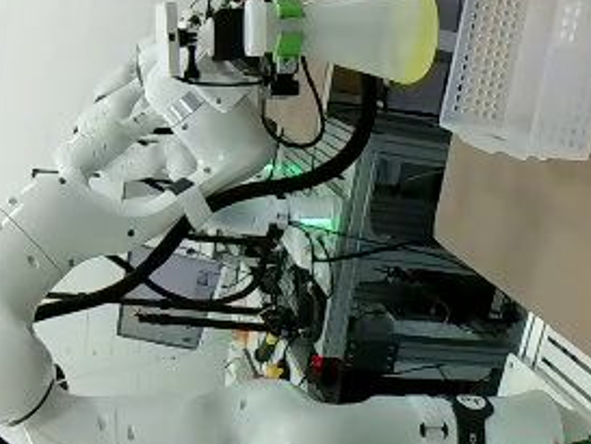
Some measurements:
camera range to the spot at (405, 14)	689 mm
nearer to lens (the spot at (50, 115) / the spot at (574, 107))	the spot at (574, 107)
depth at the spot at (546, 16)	820 mm
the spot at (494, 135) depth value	761 mm
